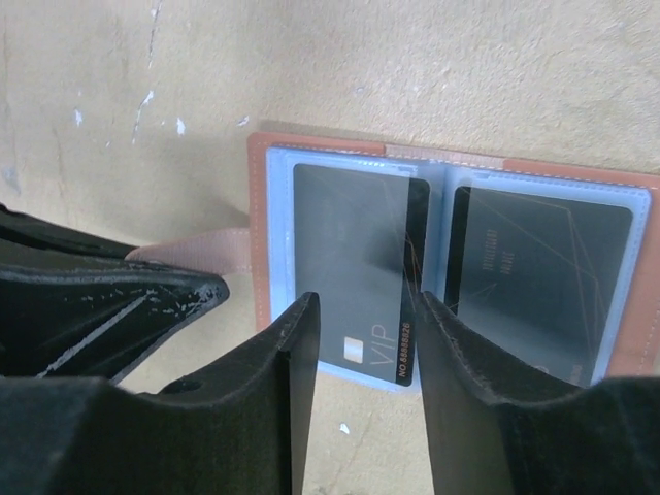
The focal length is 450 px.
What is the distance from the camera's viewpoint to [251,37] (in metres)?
0.18

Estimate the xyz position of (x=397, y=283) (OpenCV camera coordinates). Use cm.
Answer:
(2.5, 1.3, 16.5)

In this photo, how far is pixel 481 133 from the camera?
0.483 ft

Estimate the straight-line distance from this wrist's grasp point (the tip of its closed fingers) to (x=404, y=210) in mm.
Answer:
34

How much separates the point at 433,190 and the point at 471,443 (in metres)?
0.10

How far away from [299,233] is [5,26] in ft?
0.67

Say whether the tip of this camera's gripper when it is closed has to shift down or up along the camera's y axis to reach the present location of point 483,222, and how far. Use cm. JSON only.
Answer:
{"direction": "up", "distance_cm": 2.6}

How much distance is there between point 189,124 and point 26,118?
0.12m

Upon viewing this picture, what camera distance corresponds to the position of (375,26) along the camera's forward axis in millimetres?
154

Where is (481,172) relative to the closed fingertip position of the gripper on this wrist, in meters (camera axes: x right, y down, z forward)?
(0.039, -0.043, -0.001)

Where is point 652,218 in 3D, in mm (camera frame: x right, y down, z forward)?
(99, -9, 129)

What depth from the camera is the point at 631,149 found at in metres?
0.13

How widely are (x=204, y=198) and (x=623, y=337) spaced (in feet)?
0.60

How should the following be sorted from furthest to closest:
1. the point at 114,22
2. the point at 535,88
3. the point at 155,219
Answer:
the point at 155,219, the point at 114,22, the point at 535,88

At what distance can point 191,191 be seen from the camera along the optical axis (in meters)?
0.22

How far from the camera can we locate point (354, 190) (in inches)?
6.38

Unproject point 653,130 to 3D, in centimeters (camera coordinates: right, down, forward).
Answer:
(9.5, -3.4, 12.2)

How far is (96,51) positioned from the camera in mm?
224

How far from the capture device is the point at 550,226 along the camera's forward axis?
138 millimetres

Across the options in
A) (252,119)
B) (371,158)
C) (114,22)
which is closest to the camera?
(371,158)

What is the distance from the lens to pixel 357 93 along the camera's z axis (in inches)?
6.50

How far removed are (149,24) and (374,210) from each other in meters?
0.13

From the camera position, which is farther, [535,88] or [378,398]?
[378,398]

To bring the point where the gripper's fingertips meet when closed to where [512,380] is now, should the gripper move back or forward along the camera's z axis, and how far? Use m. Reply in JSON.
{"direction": "back", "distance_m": 0.075}

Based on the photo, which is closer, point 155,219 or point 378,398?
point 378,398

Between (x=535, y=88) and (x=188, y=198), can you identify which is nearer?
(x=535, y=88)
